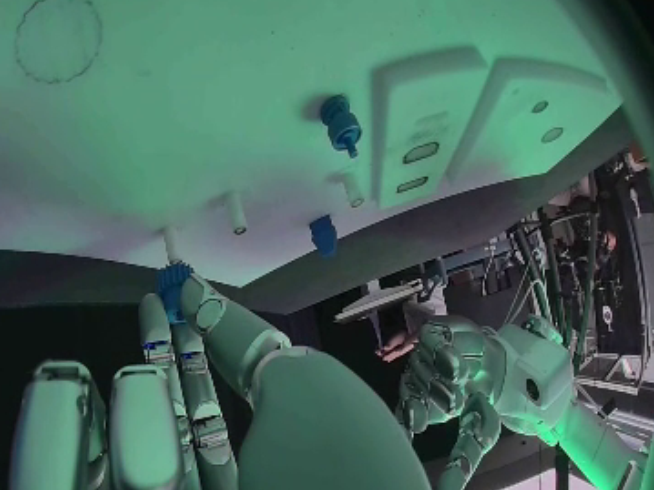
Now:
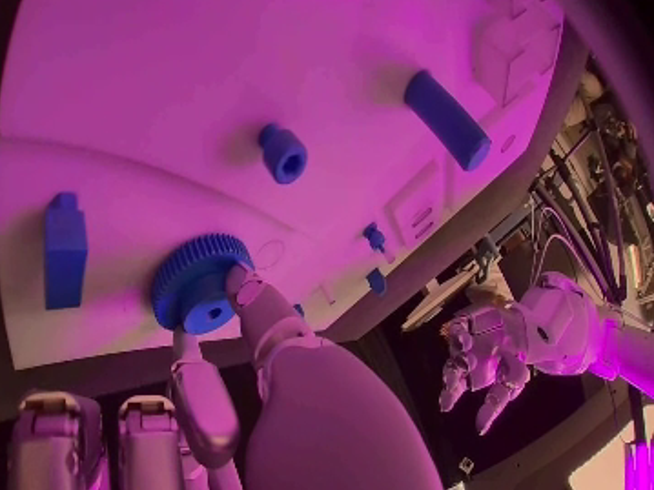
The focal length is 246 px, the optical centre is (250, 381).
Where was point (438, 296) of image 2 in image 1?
[375, 299]
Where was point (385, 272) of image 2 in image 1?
[340, 231]
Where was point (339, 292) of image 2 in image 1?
[266, 231]
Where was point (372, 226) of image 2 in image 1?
[344, 108]
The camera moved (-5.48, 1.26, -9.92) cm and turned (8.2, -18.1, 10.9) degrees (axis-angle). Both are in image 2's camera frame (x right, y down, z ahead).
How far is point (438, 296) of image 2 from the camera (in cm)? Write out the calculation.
In image 1: (375, 299)
Lens distortion: too large to triangulate
Estimated depth ≈ 125.8 cm
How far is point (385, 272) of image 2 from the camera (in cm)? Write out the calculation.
In image 1: (340, 231)
Lens distortion: too large to triangulate
Estimated depth ≈ 29.4 cm
